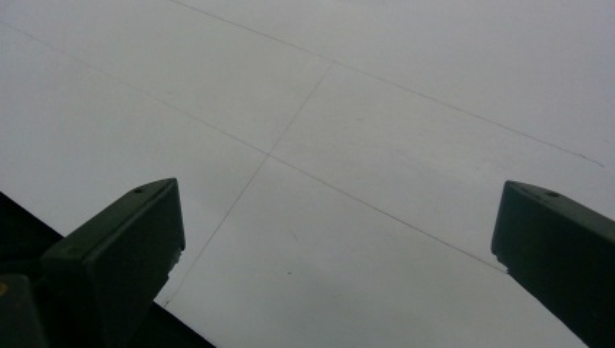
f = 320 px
Estimate depth: the surface at (x=312, y=115). Round it. About 22 centimeters
Which is nearer to the camera, would you say: the surface at (x=41, y=19) or the surface at (x=596, y=128)? The surface at (x=596, y=128)
What is the Euclidean distance between the surface at (x=110, y=296) and the surface at (x=312, y=115)? Round it. About 18 centimeters
From the camera, how far is the surface at (x=128, y=47)? Round it. About 26 centimeters
How far back from the lens is the surface at (x=110, y=296)? Round it. About 6 centimeters
Report the depth value at the surface at (x=599, y=128). Round it. About 21 centimeters
Depth reading at the surface at (x=580, y=177)? Round it. About 19 centimeters
